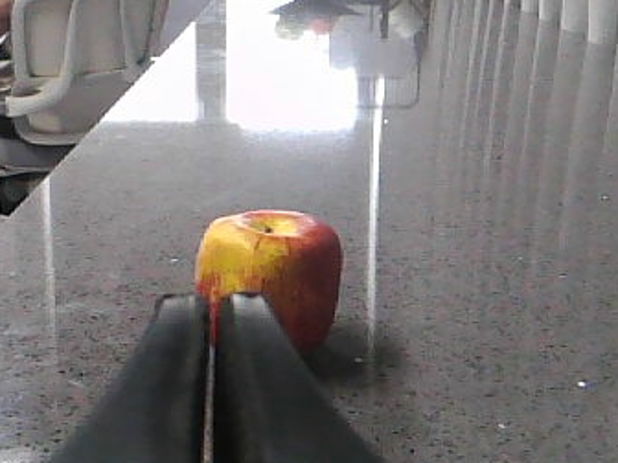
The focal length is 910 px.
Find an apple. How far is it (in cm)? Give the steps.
Location: (269, 278)
Edges: (196, 270), (338, 287)
Apparent size = √((338 - 196)² + (287 - 270)²) = 143 px
Real size ≈ 6.6 cm
Distance from the camera = focal length · real size / apparent size = 910 · 6.6 / 143 = 42.0 cm
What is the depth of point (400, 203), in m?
0.660
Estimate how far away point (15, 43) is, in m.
2.304
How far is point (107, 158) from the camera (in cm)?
79.0
